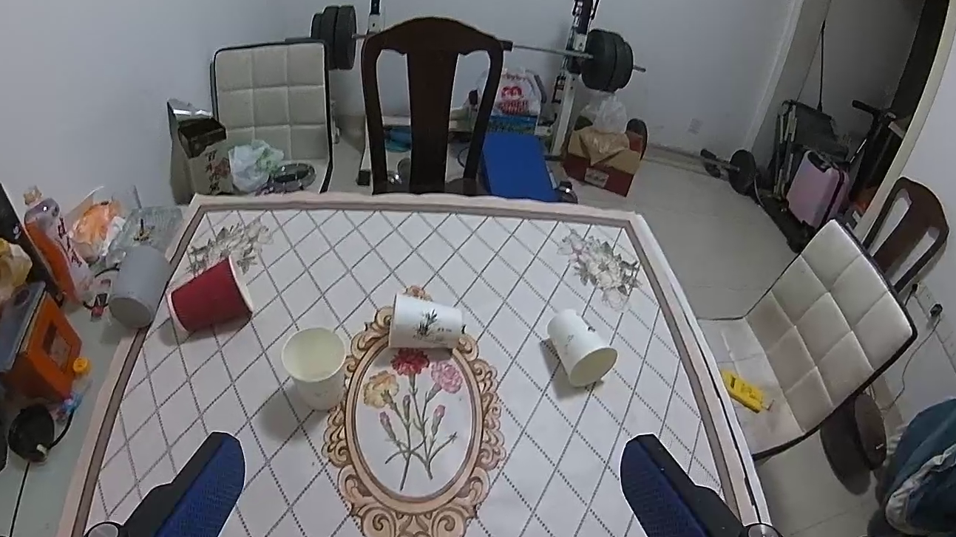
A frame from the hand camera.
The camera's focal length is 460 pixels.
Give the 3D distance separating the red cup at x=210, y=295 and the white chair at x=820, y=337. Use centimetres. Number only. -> 132.9
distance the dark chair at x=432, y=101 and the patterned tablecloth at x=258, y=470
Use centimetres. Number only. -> 119.0
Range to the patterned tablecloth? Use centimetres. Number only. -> 49.1
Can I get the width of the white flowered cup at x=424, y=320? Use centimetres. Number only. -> 6.5
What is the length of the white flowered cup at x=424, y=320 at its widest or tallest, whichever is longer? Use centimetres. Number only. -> 9.6
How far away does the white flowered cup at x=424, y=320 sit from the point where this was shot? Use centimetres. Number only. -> 58.6
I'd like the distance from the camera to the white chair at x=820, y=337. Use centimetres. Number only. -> 84.5
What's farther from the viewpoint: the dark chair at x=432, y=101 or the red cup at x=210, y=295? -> dark chair
